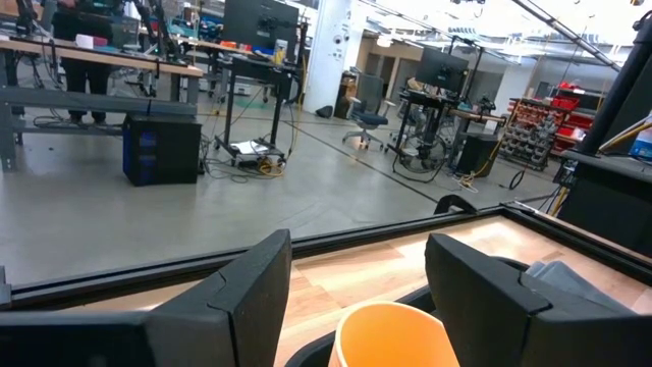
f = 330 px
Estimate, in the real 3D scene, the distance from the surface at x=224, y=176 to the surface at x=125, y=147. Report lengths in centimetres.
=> around 78.0 cm
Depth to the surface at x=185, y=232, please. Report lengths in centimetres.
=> around 196.0 cm
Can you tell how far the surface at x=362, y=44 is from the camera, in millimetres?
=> around 5428 mm
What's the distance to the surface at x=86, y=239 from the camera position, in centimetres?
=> around 176.9 cm
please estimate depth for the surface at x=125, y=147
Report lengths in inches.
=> around 94.4 in
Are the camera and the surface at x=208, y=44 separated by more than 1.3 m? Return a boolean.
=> true
